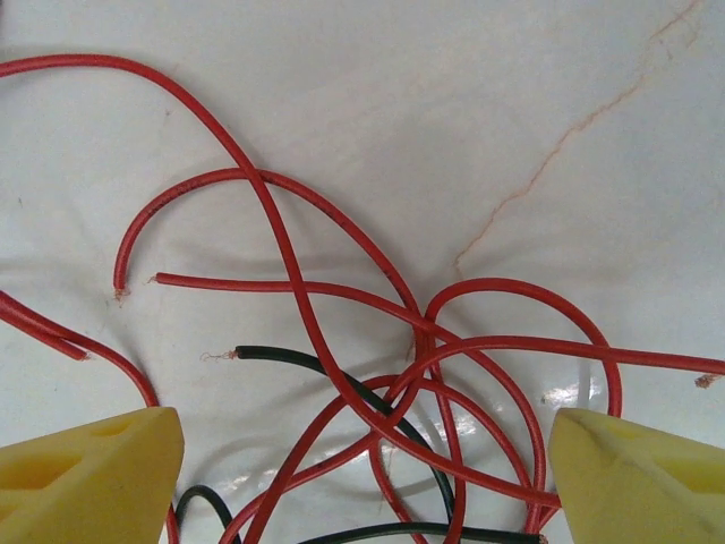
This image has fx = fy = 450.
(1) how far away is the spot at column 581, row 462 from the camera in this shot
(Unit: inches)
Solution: 3.2
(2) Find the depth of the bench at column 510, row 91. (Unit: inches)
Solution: 4.5
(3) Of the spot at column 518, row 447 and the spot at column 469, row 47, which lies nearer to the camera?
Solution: spot at column 469, row 47
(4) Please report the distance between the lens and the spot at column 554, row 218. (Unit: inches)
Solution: 4.7
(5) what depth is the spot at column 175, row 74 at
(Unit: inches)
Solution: 4.8
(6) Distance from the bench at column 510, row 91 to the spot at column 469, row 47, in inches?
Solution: 0.6
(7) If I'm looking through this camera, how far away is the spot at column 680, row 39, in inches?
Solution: 4.2
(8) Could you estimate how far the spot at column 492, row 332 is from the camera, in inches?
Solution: 5.1
